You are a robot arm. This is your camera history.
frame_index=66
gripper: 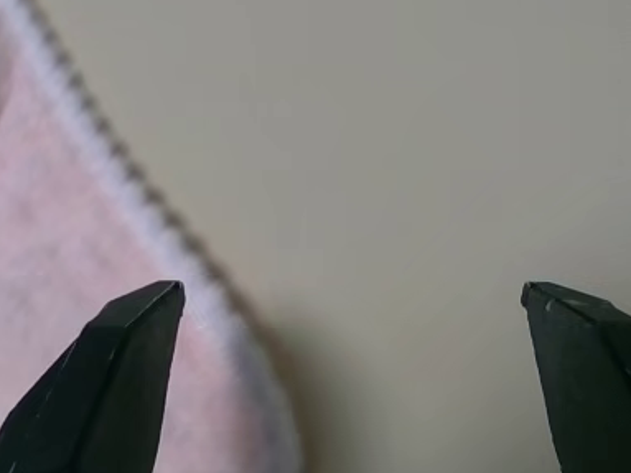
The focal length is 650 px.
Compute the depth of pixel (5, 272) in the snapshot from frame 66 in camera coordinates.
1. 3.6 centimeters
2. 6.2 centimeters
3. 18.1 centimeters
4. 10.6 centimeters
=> 3
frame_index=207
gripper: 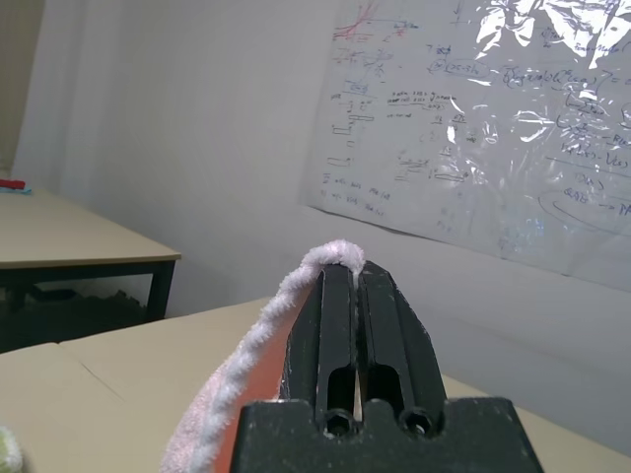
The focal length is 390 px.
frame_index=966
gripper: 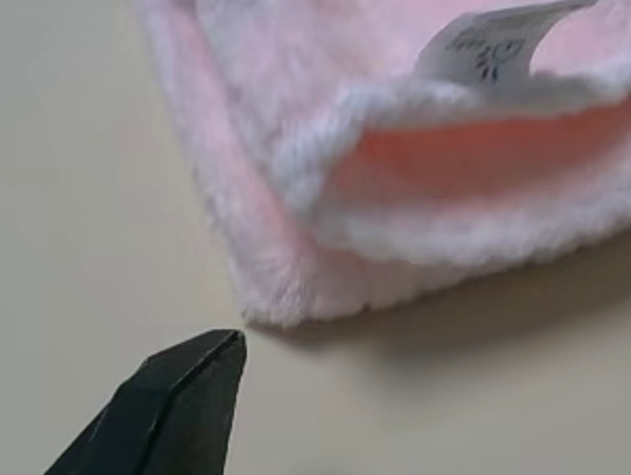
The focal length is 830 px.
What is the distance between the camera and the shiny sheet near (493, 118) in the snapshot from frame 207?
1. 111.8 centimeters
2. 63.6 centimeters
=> 1
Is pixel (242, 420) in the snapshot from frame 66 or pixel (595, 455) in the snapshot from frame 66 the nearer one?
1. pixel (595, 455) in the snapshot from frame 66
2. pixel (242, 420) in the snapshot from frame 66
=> 1
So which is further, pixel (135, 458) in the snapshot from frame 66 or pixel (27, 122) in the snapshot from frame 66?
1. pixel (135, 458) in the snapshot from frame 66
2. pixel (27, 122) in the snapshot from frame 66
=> 2
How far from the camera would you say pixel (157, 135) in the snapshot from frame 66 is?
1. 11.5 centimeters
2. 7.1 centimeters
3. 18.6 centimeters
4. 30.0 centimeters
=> 3
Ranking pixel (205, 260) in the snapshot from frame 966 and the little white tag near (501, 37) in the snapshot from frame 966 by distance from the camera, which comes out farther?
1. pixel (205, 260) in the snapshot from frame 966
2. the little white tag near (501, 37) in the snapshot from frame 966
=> 1
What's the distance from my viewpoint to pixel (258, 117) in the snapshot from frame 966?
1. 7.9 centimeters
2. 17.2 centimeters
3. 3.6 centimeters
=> 2
